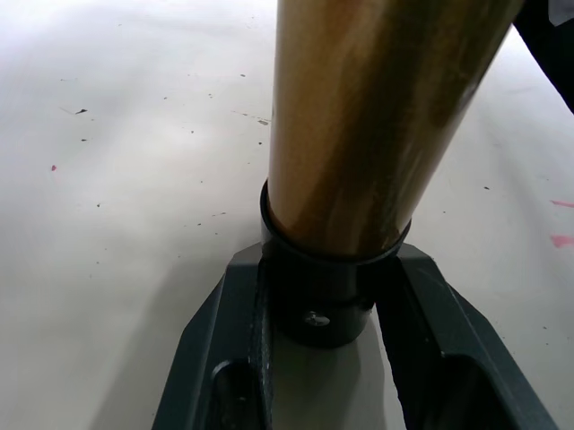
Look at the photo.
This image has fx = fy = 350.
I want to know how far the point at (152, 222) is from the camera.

11.2 cm.

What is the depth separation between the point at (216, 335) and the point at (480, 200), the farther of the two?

7.4 cm.

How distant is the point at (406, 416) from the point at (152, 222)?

8.8 cm.

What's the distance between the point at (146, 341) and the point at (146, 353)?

0.3 cm.

